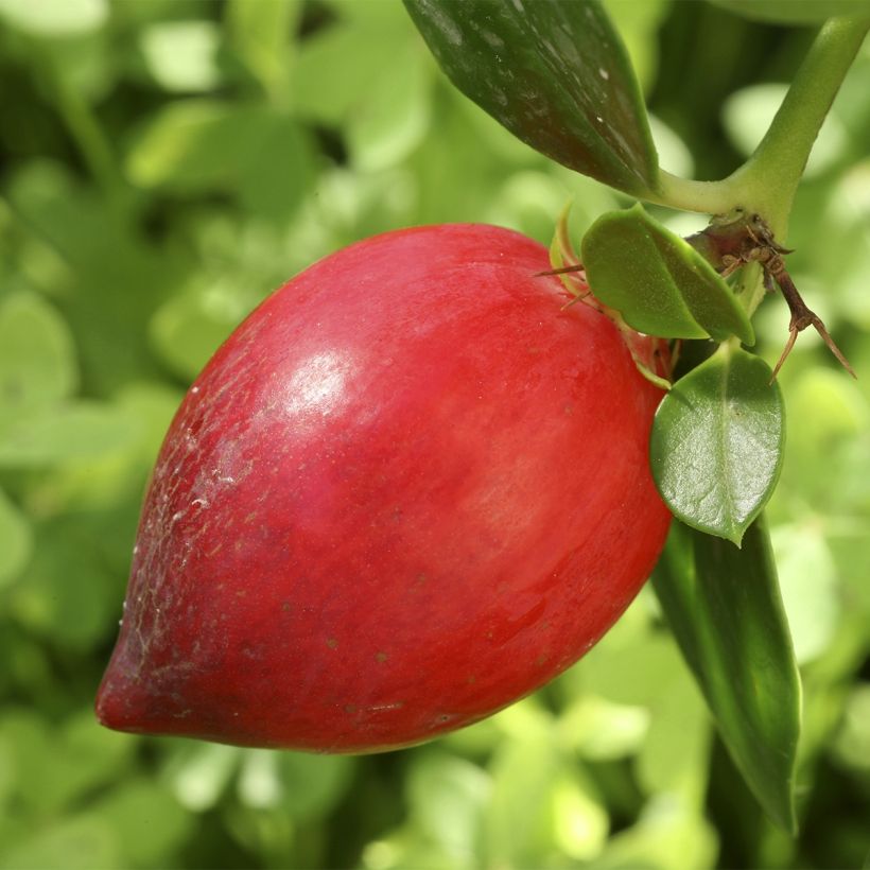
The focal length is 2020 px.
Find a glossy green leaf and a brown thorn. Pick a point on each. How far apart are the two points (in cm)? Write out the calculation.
Glossy green leaf: at (737, 653), depth ≈ 15.4 cm
Brown thorn: at (803, 323), depth ≈ 14.2 cm
Difference in the image plane ≈ 2.5 cm
Depth difference = 15.4 − 14.2 = 1.2 cm
Straight-line distance = √(difference in the image plane² + depth difference²) = √(2.5² + 1.2²) = 2.8 cm
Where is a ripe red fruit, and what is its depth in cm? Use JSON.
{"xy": [389, 505], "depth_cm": 13.5}
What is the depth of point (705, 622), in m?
0.160
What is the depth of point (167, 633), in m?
0.141
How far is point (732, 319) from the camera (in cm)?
13.9
